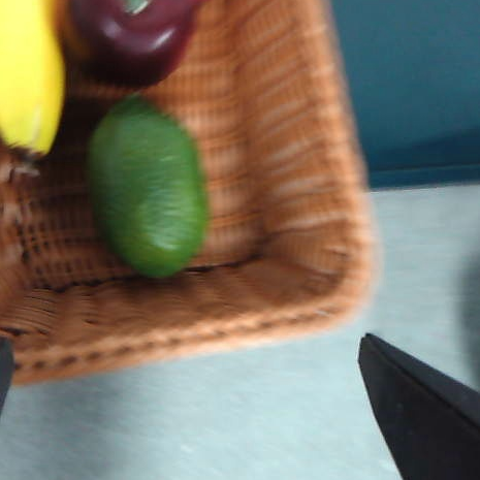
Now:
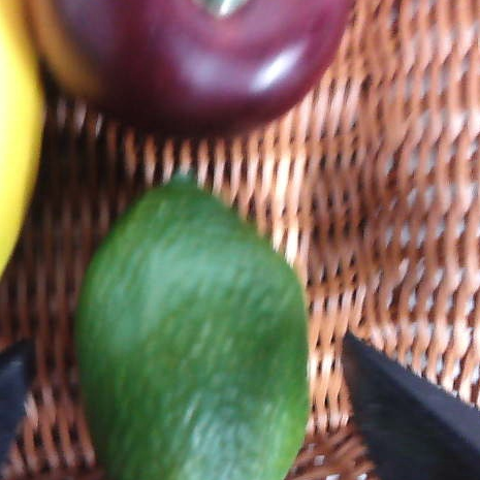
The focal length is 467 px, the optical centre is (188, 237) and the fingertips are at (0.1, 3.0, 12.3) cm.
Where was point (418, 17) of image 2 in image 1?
[253, 25]
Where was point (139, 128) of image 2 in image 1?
[107, 79]
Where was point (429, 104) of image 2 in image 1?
[266, 67]
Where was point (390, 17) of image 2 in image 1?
[243, 28]
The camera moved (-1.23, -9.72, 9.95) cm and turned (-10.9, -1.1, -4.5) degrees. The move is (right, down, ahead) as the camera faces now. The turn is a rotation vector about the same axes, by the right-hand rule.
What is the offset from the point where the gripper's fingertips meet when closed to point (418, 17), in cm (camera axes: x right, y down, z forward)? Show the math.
Match in image 1: (253, 25)
Lens distortion: small
With the camera's turn undone = (253, 25) rotated by (10.9, 1.1, 4.5) degrees = (292, -88)
Parallax in x = 292 - 418 = -126 px
Pixels from centre = 292 - 188 = 104 px
Depth = (focal length · move right - pixels from centre · move ahead) / parallax = (467 · (-1.23) - 104 · 9.95) / (-126) = (-574.41 - 1034.8) / (-126) = -1609.21 / (-126) = 12.8 cm
Right of the camera = (x - centre x) · depth / focal length = (418 - 188) · 12.8 / 467 = 6.3 cm
Down from the camera = (y - centre y) · depth / focal length = (17 - 237) · 12.8 / 467 = -6.0 cm
Offset = (right, down, depth) - fingertips = (6.3, -6.0, 12.8) - (0.1, 3.0, 12.3) = (6.2, -9.0, 0.5) cm
Between the fingers? no
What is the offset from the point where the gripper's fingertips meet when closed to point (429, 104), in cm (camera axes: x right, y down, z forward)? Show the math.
Match in image 1: (266, 67)
Lens distortion: small
With the camera's turn undone = (266, 67) rotated by (10.9, 1.1, 4.5) degrees = (301, -35)
Parallax in y = -35 - 104 = -139 px
Pixels from centre = -35 - 237 = -272 px
Depth = (focal length · move down - pixels from centre · move ahead) / parallax = (467 · (-9.72) - (-272) · 9.95) / (-139) = (-4539.24 - (-2706.4)) / (-139) = -1832.84 / (-139) = 13.2 cm
Right of the camera = (x - centre x) · depth / focal length = (429 - 188) · 13.2 / 467 = 6.8 cm
Down from the camera = (y - centre y) · depth / focal length = (104 - 237) · 13.2 / 467 = -3.8 cm
Offset = (right, down, depth) - fingertips = (6.8, -3.8, 13.2) - (0.1, 3.0, 12.3) = (6.7, -6.8, 0.9) cm
Between the fingers? no
